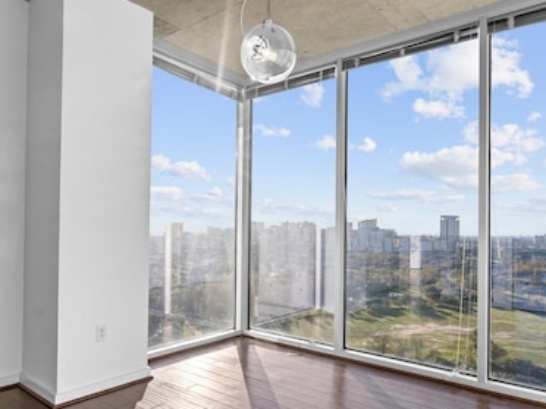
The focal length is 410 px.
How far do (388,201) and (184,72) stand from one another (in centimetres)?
232

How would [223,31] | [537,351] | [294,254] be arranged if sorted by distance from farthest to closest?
[294,254] → [223,31] → [537,351]

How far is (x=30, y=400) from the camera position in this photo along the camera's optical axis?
282 centimetres

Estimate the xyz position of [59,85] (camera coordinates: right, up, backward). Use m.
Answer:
(-1.44, 0.80, -2.92)

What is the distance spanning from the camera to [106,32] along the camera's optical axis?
3150mm

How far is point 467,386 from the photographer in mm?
3030

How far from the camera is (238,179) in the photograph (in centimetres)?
472

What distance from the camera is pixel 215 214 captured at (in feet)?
14.6

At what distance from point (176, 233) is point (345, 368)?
1995mm

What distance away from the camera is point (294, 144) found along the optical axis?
4434 millimetres

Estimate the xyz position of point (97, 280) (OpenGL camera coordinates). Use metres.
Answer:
(-1.26, -0.56, -3.04)

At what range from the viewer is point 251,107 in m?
4.77

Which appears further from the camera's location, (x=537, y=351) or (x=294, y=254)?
(x=294, y=254)

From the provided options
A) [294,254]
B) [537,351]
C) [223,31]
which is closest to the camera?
[537,351]

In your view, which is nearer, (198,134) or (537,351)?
(537,351)

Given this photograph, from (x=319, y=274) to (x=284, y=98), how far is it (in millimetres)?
1918

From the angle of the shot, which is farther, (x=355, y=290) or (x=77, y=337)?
(x=355, y=290)

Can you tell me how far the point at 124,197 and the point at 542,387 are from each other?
335 cm

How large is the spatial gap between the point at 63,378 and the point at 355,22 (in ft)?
11.3

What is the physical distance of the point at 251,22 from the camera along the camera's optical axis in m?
3.53

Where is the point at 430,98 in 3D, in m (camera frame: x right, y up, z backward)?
(1.34, 0.89, -3.50)

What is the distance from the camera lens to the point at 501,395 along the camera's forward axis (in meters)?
2.88

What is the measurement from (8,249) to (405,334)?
127 inches
